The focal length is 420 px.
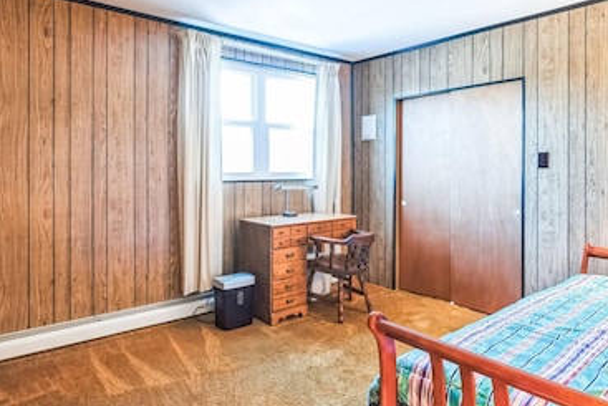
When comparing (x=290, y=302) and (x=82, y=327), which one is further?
(x=290, y=302)

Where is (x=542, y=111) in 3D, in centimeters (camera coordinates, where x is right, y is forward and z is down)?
(190, 357, -75)

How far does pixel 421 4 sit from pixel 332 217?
1.97 meters

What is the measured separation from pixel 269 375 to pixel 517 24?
3.40 metres

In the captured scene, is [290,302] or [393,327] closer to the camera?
[393,327]

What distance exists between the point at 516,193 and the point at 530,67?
1.05m

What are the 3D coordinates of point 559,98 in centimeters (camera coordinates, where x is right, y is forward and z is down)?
(197, 347, -84)

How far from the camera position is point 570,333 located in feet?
6.30

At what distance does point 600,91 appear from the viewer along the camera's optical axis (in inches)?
129

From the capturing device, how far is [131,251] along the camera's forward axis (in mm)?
3277

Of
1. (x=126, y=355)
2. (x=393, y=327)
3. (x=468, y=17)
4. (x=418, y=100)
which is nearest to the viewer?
(x=393, y=327)

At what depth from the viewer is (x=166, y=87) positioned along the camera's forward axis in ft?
11.1

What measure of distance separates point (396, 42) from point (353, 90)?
87cm

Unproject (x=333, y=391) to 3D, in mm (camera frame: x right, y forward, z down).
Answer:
(152, 2552, 1088)

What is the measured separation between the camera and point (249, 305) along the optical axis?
3557mm

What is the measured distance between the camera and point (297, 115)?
175 inches

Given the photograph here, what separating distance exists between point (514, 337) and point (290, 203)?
2.80 meters

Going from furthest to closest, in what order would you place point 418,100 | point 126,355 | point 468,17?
point 418,100 → point 468,17 → point 126,355

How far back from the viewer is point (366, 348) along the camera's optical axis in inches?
125

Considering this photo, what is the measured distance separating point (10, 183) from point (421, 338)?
8.96 ft

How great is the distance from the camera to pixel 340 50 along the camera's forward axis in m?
4.40

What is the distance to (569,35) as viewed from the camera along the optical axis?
3372 mm

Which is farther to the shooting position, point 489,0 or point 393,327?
point 489,0
